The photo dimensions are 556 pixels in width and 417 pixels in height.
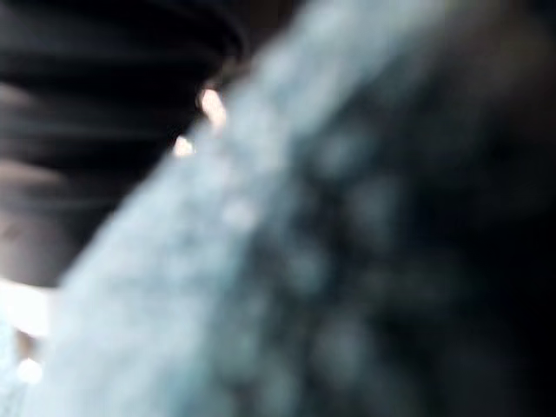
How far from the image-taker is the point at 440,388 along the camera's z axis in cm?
3.8

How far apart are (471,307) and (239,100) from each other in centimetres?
6.7

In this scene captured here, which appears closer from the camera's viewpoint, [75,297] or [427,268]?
[427,268]

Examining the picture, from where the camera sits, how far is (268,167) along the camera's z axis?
0.205 ft

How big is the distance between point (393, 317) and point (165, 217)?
0.05 meters

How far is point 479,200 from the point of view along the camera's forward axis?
4.6 cm

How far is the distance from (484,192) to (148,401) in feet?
0.22

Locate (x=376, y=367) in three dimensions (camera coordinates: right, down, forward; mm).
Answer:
(17, 22, 42)

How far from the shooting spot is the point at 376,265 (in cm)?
4.8

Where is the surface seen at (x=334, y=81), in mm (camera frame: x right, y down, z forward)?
(16, -32, 62)

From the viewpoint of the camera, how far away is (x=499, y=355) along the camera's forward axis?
38 mm

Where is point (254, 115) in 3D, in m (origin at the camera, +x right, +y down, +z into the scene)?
(-0.003, -0.026, 0.069)

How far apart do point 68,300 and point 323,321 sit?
6.1 centimetres

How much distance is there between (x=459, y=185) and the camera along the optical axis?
0.05m

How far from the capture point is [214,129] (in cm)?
7.0

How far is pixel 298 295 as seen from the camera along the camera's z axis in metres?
0.05

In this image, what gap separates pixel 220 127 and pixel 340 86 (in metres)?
0.03

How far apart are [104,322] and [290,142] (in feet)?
0.19

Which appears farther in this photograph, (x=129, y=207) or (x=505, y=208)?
(x=129, y=207)

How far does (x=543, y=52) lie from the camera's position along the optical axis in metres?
0.05

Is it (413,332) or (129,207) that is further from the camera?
(129,207)
